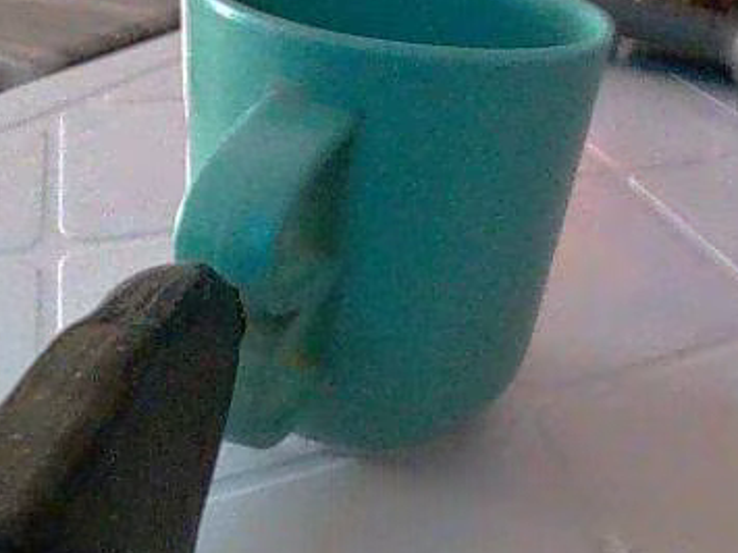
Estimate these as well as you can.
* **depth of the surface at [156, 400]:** 7.5 centimeters
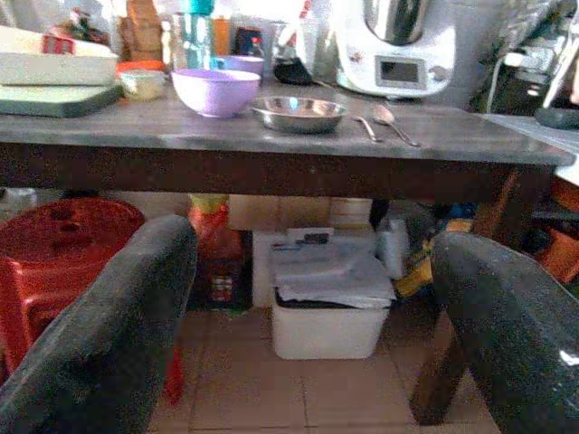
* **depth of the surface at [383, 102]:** 84.2 centimeters
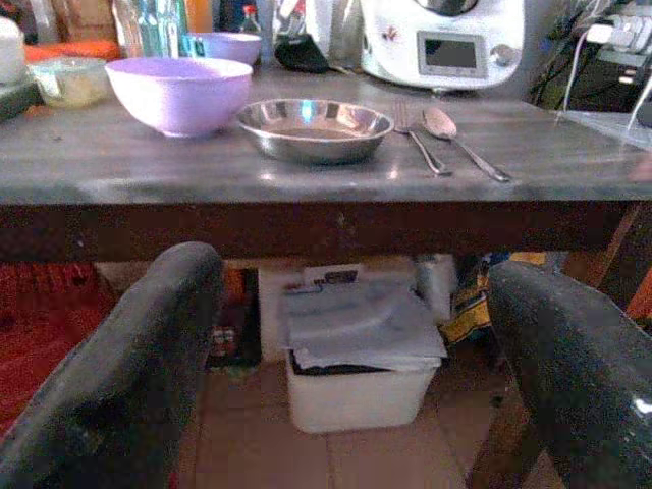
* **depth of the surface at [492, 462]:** 73.9 centimeters
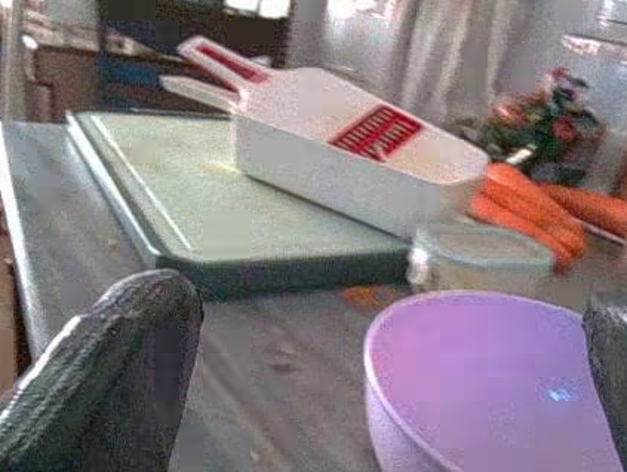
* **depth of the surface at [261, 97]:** 51.0 centimeters
